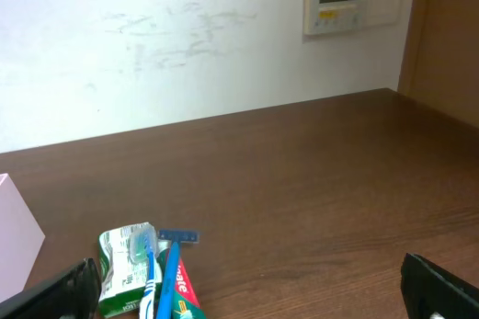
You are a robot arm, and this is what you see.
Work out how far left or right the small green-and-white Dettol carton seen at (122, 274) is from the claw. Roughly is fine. 11 centimeters to the left, more or less.
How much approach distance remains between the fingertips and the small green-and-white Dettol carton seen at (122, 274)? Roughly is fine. Approximately 13 centimeters.
